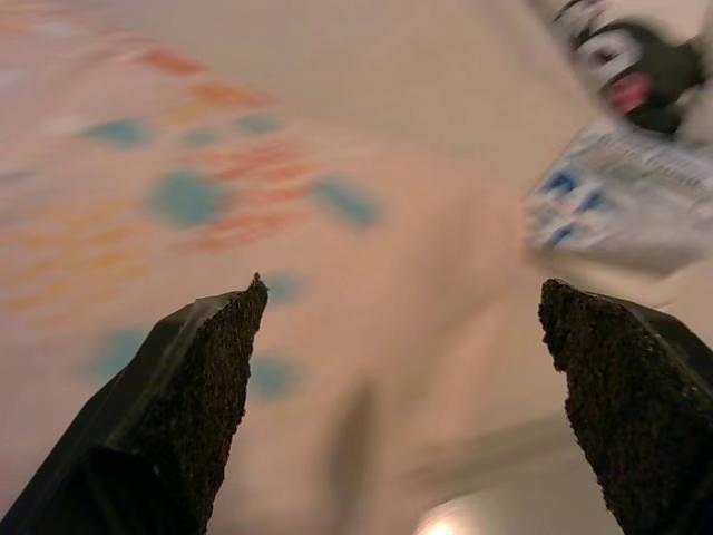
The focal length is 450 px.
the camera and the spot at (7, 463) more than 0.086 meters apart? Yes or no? yes
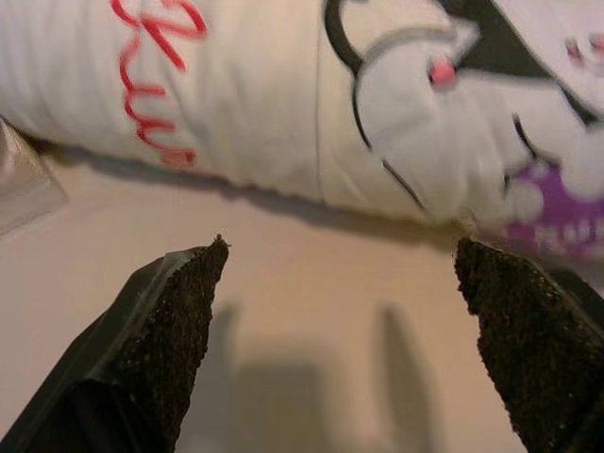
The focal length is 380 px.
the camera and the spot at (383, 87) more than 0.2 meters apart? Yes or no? no
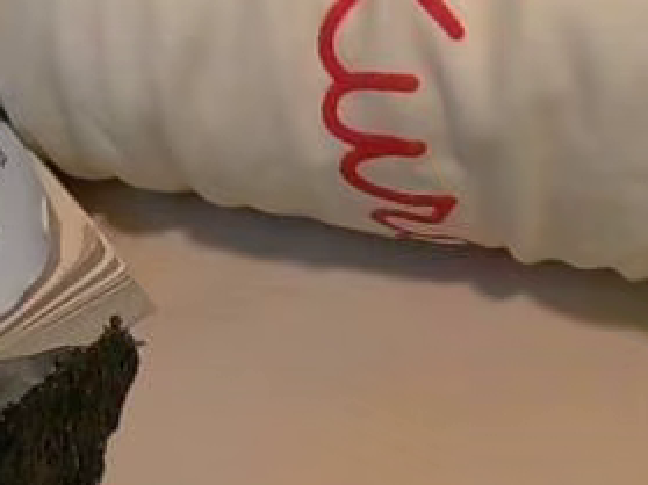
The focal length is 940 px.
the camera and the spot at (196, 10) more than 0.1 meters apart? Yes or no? yes
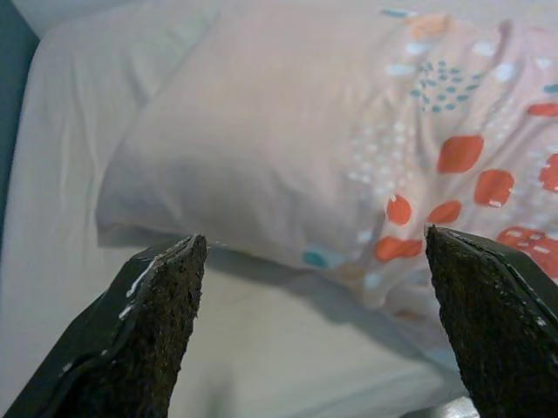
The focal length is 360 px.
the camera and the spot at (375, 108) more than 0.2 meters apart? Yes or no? yes
